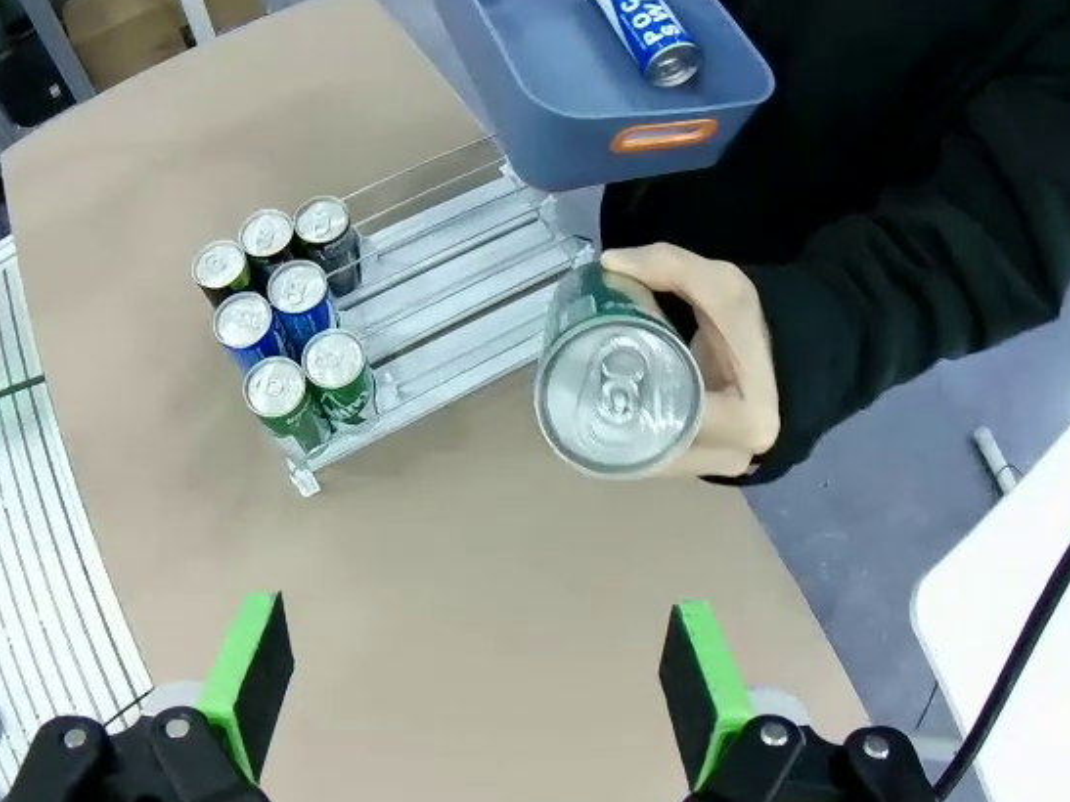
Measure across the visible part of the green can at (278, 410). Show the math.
Physical span ≈ 4.5 cm
Opposite edges: (261, 420), (311, 393)
Span in the image = √((311 - 261)² + (420 - 393)²) = 57 px
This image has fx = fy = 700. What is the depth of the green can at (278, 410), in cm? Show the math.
Depth = focal length × physical span / span in the image = 700 × 4.5 / 57 = 55.3 cm
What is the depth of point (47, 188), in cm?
79.0
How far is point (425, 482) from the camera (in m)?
0.669
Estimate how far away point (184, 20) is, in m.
1.710
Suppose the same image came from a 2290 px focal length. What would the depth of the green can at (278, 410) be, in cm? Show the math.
Depth = focal length × physical span / span in the image = 2290 × 4.5 / 57 = 180.8 cm
